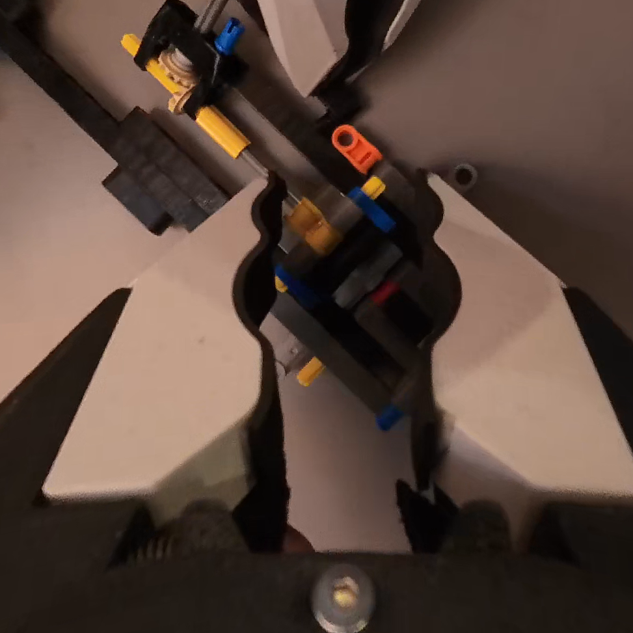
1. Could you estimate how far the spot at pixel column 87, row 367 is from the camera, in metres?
I'd say 0.082 m.
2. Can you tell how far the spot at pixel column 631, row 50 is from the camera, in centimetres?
Maybe 13.7 cm.
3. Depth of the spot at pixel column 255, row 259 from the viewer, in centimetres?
Maybe 10.1 cm.
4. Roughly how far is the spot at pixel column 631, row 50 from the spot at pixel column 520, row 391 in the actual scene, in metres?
Around 0.125 m.
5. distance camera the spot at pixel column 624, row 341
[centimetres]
I'd estimate 8.1 cm.
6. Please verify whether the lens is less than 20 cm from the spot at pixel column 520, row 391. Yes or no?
yes
